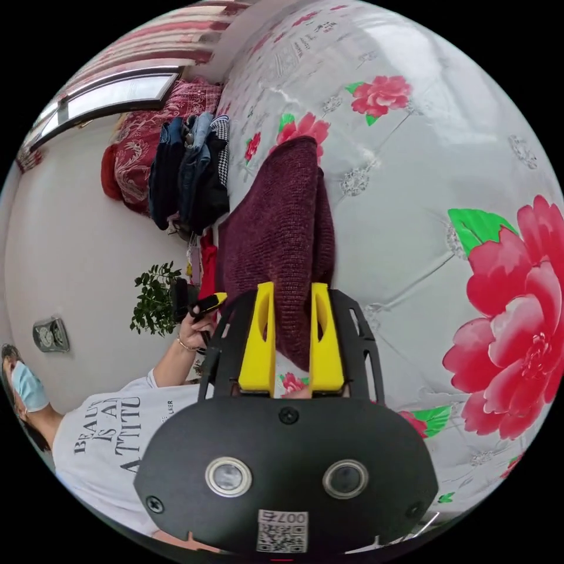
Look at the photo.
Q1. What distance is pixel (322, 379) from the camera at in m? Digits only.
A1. 0.060

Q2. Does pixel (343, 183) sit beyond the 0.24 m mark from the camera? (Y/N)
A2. N.

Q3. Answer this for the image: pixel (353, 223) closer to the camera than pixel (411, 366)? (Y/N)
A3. N.

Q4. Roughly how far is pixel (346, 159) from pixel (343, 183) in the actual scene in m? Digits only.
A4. 0.031

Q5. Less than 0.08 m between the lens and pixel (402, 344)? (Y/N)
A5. N.

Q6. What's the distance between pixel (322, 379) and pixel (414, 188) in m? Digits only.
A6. 0.163

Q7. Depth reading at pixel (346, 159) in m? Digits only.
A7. 0.147

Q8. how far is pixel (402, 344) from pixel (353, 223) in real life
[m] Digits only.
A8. 0.129

